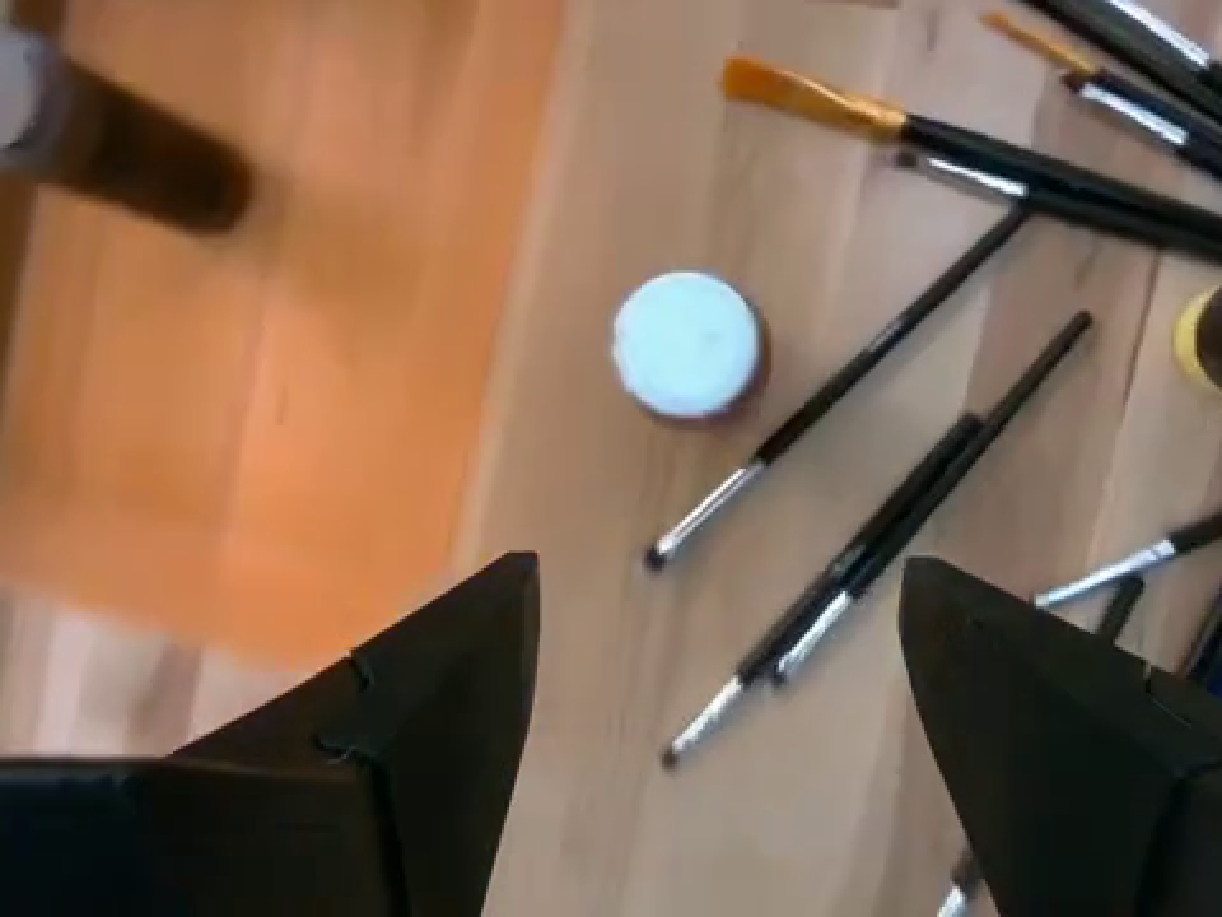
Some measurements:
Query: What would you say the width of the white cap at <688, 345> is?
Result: 1.1 inches.
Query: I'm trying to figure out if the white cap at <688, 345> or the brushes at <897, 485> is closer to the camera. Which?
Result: The white cap.
